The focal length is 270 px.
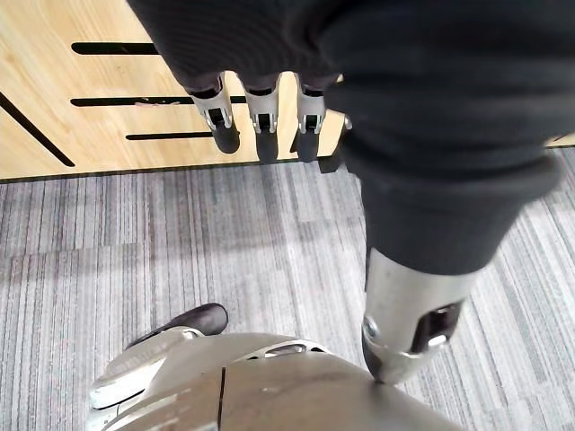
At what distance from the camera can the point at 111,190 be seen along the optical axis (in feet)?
2.145

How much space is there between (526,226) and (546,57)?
1.045 meters

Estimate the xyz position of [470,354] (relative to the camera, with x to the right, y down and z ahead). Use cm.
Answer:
(45.5, 34.0, 70.7)

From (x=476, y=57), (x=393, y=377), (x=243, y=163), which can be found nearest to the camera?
(x=476, y=57)

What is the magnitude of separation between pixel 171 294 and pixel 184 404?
0.500m

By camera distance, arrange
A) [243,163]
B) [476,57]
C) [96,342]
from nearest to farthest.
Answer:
[476,57]
[96,342]
[243,163]

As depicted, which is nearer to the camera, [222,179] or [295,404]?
[295,404]

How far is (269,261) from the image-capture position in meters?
0.665

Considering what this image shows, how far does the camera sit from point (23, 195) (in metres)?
0.615

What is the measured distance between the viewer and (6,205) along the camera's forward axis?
1.978 feet

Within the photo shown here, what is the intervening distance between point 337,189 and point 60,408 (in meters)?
0.768

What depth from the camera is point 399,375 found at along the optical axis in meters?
0.095

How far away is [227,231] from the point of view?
669mm

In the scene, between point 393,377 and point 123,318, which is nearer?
point 393,377

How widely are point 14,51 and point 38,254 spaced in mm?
435

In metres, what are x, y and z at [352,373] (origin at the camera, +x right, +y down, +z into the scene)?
(0.028, 0.073, 0.133)

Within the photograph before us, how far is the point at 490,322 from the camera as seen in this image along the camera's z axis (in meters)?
0.739

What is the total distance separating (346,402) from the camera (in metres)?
0.111

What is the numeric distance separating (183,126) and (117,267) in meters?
0.346

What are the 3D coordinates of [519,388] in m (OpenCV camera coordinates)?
(0.587, 0.432, 0.706)

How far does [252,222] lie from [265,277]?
143 millimetres

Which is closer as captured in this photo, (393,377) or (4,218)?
(393,377)

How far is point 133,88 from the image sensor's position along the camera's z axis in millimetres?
404
